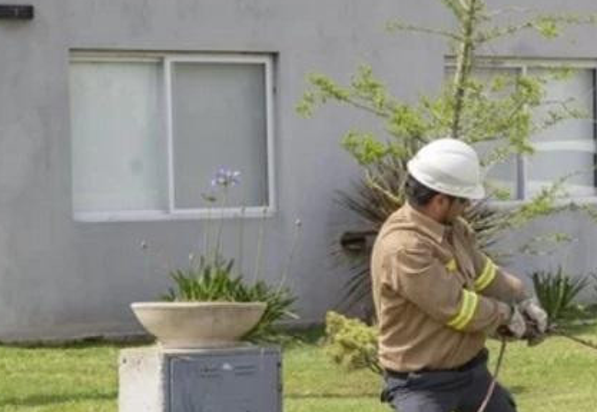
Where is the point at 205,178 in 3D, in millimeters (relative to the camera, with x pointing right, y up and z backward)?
(-835, 250, -19087)

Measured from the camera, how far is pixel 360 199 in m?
19.5

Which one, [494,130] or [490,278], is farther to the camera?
[494,130]

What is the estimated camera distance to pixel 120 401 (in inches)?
363

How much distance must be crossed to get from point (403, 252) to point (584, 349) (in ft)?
29.7

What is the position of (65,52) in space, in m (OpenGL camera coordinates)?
(-1.99, 1.32, -18.26)

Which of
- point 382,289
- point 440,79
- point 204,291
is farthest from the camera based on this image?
point 440,79

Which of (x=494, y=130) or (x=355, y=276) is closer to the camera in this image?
(x=494, y=130)

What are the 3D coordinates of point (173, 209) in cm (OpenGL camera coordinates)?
(-111, -3, -1889)

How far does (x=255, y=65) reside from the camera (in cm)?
1941

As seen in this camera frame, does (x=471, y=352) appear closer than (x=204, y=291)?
Yes

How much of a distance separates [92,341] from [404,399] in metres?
10.1

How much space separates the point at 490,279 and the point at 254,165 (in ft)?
35.1

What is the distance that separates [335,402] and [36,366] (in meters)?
3.20

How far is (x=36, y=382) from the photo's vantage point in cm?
1565

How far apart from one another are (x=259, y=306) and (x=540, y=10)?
40.4 ft

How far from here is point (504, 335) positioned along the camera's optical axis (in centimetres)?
852

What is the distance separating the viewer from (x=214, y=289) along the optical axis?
55.2ft

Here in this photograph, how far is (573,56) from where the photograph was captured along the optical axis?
21162 millimetres

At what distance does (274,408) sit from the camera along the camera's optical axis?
8.99 meters

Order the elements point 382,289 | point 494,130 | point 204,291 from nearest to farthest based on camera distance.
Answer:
point 382,289
point 494,130
point 204,291

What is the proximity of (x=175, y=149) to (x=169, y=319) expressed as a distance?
1021cm

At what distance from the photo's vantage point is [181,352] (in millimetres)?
8776
